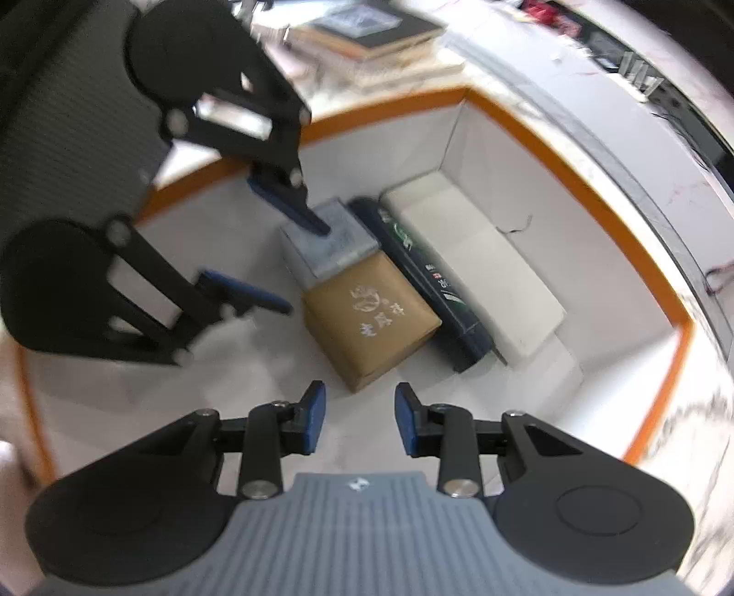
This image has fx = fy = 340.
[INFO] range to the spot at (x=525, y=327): 18.4 centimeters
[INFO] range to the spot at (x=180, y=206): 12.1 centimeters
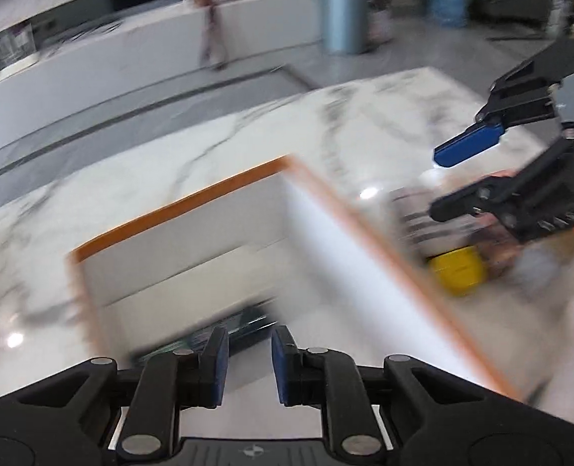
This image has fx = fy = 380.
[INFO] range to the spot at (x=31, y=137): 135.0 centimeters
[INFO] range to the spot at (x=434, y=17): 218.1 centimeters
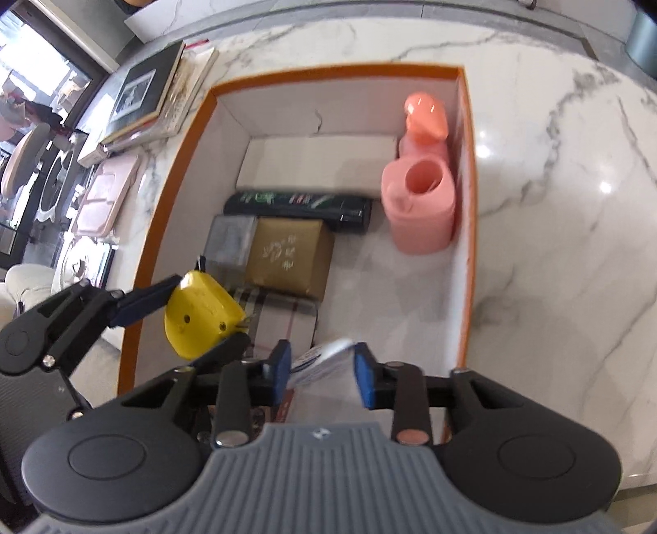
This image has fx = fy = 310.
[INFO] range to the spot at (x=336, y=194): 25.7 centimeters
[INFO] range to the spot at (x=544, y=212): 23.1 centimeters
